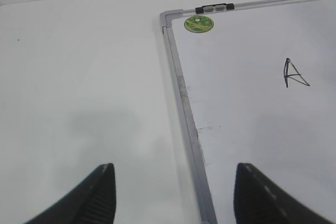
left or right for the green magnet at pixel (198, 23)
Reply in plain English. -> To reach the green magnet at pixel (198, 23), the hand has to go right.
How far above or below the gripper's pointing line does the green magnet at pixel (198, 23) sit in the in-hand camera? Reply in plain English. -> Viewed through the wrist-mounted camera, the green magnet at pixel (198, 23) is displaced vertically from the gripper's boresight by 0.039 metres up.
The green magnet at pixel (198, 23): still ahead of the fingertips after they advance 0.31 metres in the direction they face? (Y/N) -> Y
